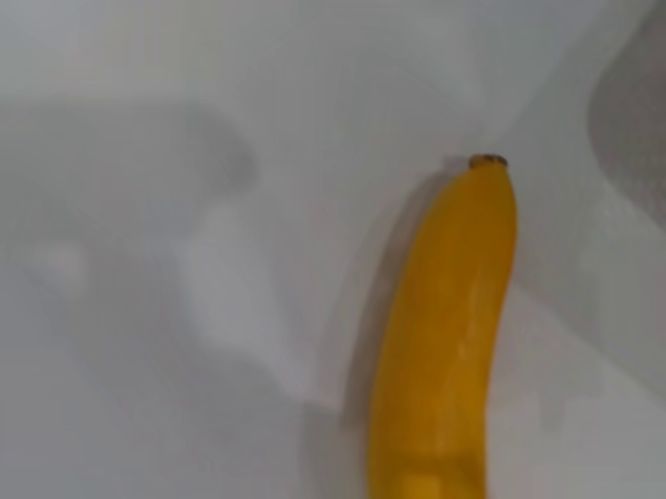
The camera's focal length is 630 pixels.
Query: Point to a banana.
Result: [447, 332]
